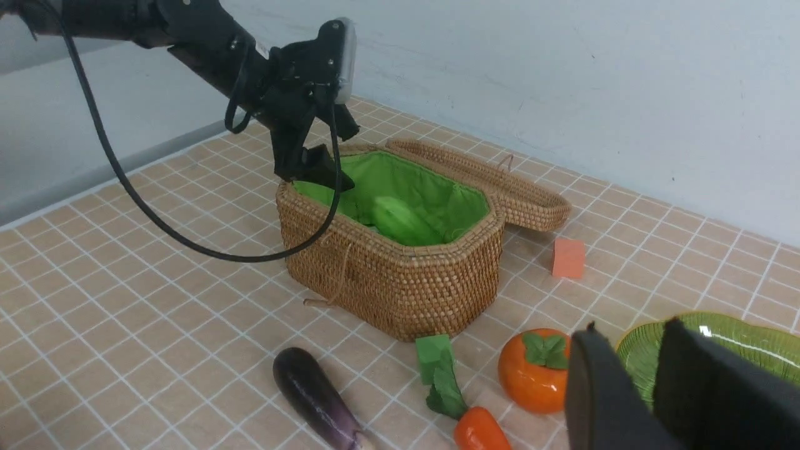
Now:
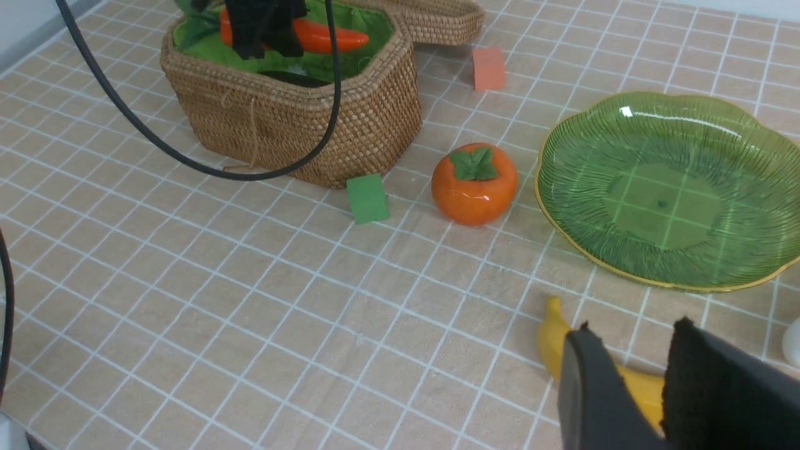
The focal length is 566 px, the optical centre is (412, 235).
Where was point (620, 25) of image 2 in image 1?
[701, 243]
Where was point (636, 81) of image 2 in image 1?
[714, 301]
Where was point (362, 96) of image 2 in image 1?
[451, 262]
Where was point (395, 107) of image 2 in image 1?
[477, 277]
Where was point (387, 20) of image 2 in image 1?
[484, 199]
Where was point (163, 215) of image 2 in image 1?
[235, 331]
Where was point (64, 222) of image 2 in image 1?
[143, 317]
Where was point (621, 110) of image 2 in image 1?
[699, 328]
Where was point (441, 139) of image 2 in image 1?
[512, 314]
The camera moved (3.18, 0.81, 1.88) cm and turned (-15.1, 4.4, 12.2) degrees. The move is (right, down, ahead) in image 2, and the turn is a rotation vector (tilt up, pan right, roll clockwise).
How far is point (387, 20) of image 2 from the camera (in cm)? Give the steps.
In image 1: (484, 199)
Lens distortion: small
With the camera's turn undone = (484, 199) rotated by (15.1, -4.4, -12.2) degrees = (417, 34)
Shift in x = 417 - 387 = 30 px
Pixels from centre = 417 - 412 = 5 px
Depth = (focal length · move right - pixels from centre · move ahead) / shift = (566 · 3.18 - 5 · 1.88) / 30 = (1799.88 - 9.4) / 30 = 1790.48 / 30 = 59.7 cm
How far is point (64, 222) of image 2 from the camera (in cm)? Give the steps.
In image 1: (143, 317)
Lens distortion: small
With the camera's turn undone = (143, 317) rotated by (15.1, -4.4, -12.2) degrees = (101, 229)
Shift in x = 101 - 64 = 37 px
Pixels from centre = 101 - 412 = -311 px
Depth = (focal length · move right - pixels from centre · move ahead) / shift = (566 · 3.18 - (-311) · 1.88) / 37 = (1799.88 - (-584.68)) / 37 = 2384.56 / 37 = 64.4 cm
